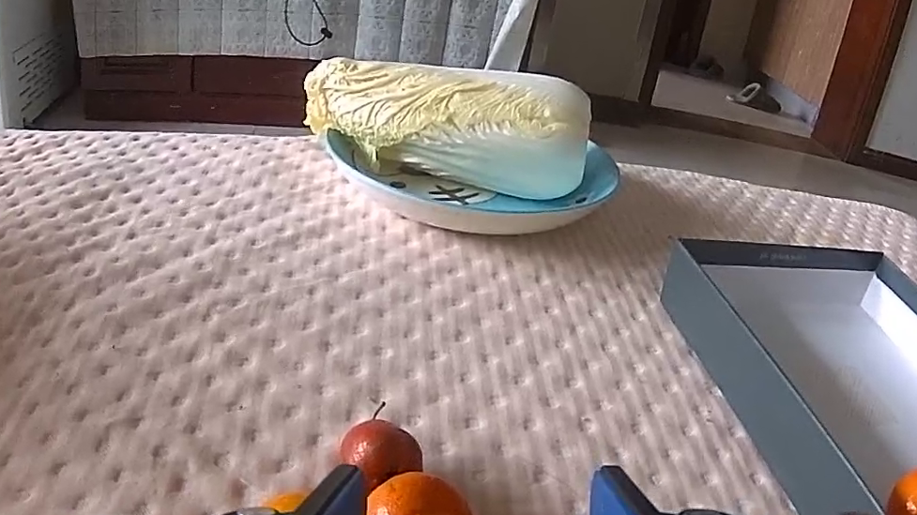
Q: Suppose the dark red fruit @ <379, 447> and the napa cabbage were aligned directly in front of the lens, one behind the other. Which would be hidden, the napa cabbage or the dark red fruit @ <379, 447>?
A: the napa cabbage
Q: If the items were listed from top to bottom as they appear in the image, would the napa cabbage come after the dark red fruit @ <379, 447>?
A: no
